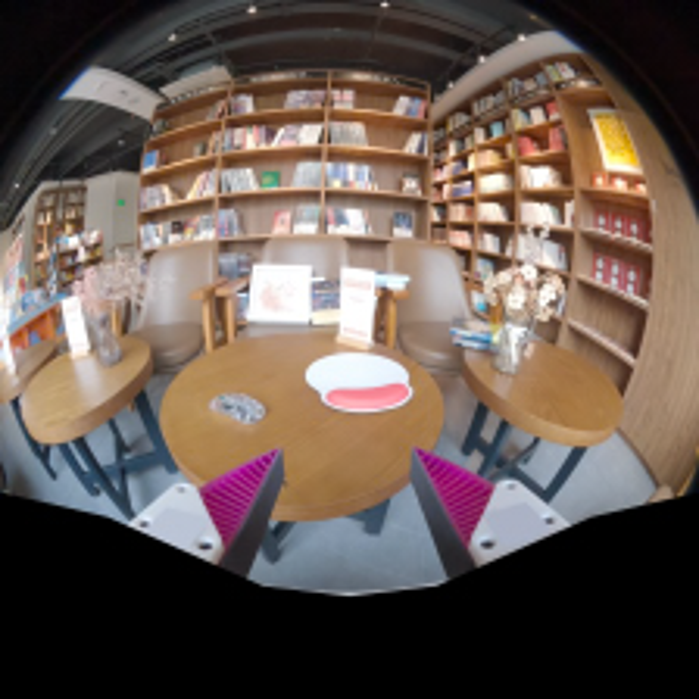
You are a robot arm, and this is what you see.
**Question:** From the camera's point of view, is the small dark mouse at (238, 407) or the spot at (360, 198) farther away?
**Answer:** spot at (360, 198)

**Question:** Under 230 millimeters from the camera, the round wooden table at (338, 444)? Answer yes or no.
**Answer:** no

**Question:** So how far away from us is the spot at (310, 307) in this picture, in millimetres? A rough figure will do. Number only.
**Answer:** 1266

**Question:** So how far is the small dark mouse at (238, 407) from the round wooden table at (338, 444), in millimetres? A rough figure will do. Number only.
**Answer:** 200

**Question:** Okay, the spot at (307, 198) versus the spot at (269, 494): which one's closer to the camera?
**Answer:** spot at (269, 494)

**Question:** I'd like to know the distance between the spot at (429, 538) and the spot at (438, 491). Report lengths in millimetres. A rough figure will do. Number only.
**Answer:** 843

